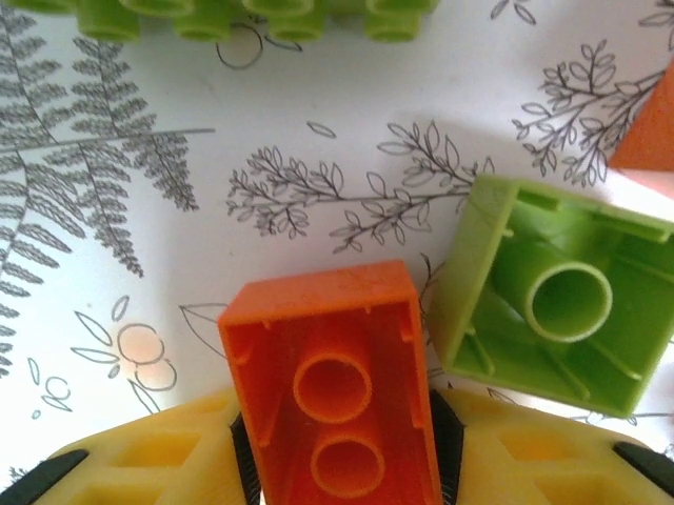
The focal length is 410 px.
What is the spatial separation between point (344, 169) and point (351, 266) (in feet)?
0.065

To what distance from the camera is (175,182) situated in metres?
0.083

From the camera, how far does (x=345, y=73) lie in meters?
0.076

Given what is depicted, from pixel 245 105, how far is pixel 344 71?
0.065ft

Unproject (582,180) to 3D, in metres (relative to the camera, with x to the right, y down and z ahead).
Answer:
(0.047, -0.014, 0.079)

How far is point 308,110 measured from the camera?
78 millimetres

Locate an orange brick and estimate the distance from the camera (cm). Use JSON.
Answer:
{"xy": [333, 379], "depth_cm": 7.6}

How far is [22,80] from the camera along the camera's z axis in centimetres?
7.9

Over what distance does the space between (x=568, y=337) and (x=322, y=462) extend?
49mm

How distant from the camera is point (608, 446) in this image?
6.2cm

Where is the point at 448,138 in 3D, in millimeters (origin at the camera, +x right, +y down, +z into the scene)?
(21, -22, 79)

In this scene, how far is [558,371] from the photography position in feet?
0.234

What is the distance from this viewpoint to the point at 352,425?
2.96 inches

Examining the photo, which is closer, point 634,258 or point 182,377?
point 634,258

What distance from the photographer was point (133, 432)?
0.226ft

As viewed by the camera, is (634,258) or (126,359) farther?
(126,359)

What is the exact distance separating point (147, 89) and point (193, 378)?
0.062 metres
